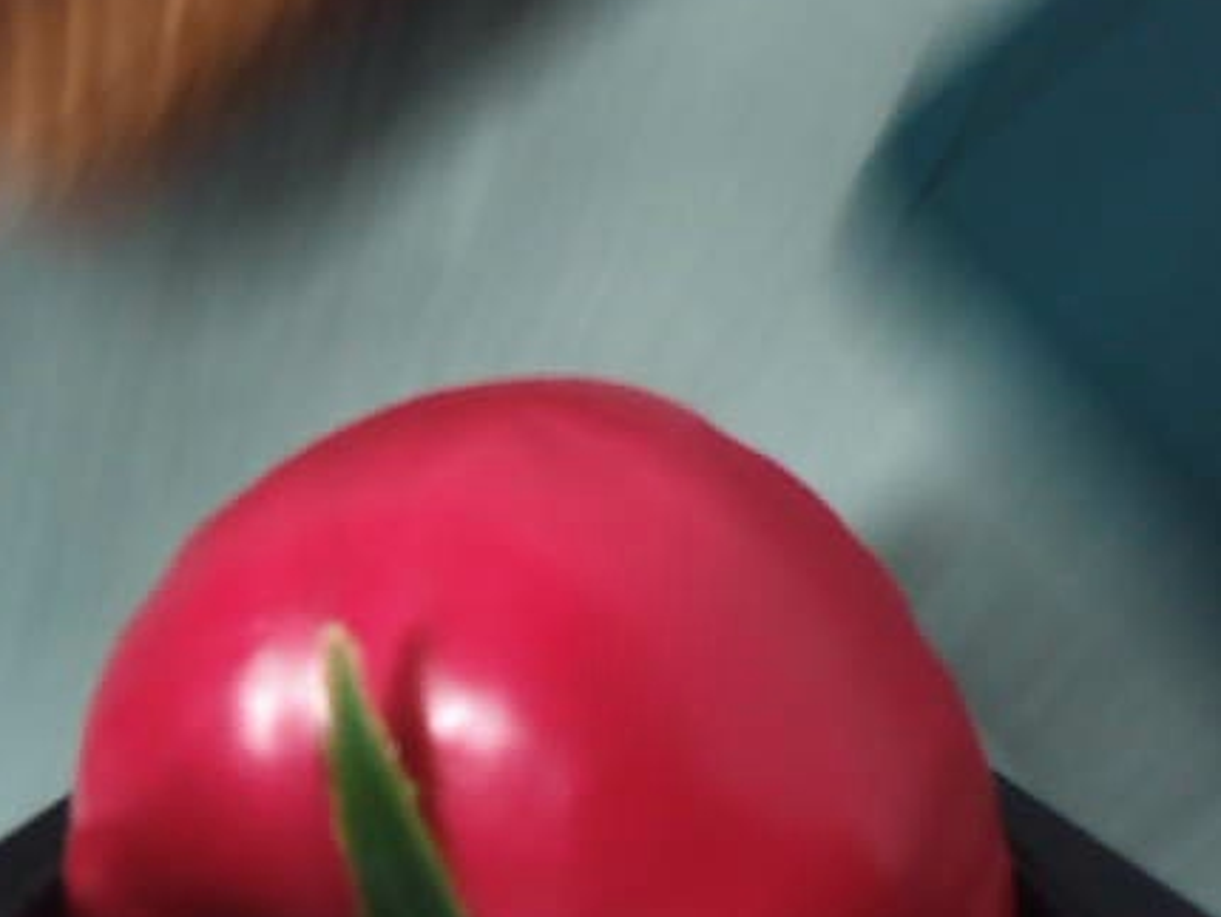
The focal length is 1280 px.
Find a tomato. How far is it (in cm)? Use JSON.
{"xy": [671, 711], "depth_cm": 7.5}
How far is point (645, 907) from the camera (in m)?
0.073
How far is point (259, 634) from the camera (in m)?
0.082
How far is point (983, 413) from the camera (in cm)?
23.1
